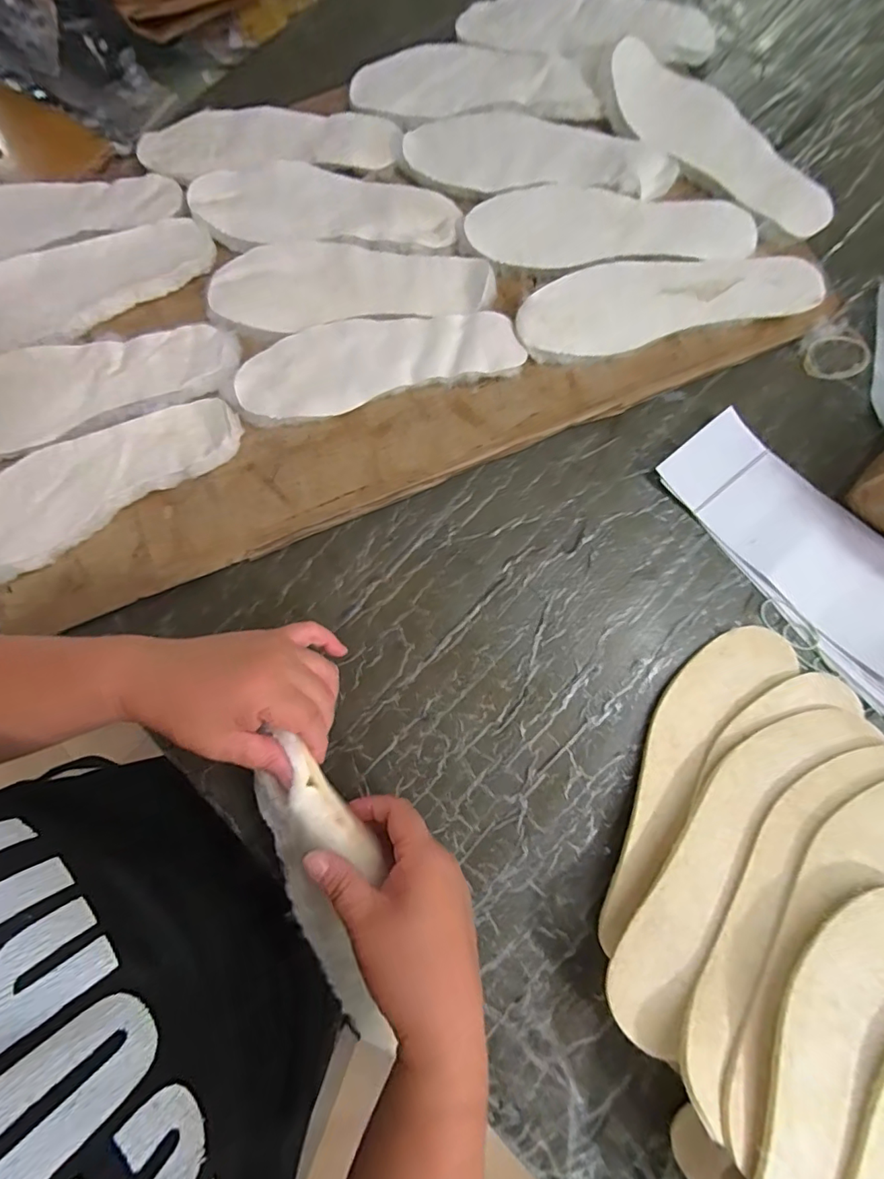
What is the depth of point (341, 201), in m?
0.501
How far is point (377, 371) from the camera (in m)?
0.463
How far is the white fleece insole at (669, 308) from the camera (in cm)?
46.4
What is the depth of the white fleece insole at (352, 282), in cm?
49.1
